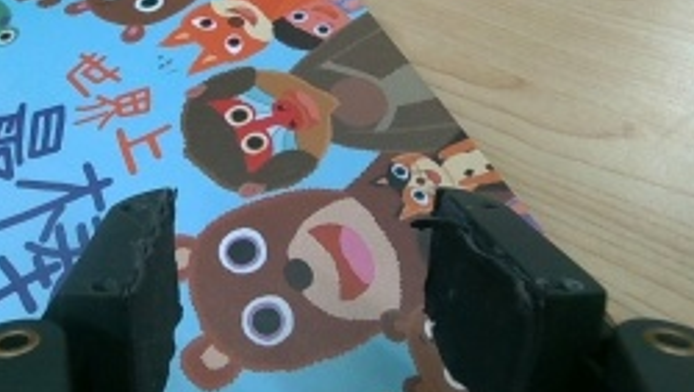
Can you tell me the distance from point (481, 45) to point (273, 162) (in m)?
0.09

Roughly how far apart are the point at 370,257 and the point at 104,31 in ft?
0.37

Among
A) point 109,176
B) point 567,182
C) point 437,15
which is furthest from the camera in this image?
point 437,15

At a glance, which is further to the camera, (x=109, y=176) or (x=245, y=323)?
(x=109, y=176)

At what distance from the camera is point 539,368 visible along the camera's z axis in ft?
0.24

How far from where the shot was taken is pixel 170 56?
175 millimetres

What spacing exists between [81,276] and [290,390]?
6.4cm

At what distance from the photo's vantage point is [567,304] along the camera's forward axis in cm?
7.1

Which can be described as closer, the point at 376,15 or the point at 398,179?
the point at 398,179

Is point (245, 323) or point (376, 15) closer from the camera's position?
point (245, 323)

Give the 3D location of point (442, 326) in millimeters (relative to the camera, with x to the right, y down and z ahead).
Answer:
(14, 20, 94)

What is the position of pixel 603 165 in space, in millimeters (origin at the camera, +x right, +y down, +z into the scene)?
(71, -9, 182)

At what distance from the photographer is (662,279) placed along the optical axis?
0.530ft

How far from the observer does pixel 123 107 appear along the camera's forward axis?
0.16m

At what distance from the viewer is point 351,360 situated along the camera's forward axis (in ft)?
0.41

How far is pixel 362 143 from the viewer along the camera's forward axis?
15.8cm

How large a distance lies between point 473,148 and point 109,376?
11.3 centimetres

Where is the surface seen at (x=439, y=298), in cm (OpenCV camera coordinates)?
(1.4, 1.6, 9.4)

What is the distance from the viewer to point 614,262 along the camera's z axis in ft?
0.54

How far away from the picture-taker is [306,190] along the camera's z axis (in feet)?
0.49

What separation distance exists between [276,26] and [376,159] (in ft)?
0.19

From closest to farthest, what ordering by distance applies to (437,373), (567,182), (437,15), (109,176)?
(437,373) → (109,176) → (567,182) → (437,15)

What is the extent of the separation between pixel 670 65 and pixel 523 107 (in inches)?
1.95
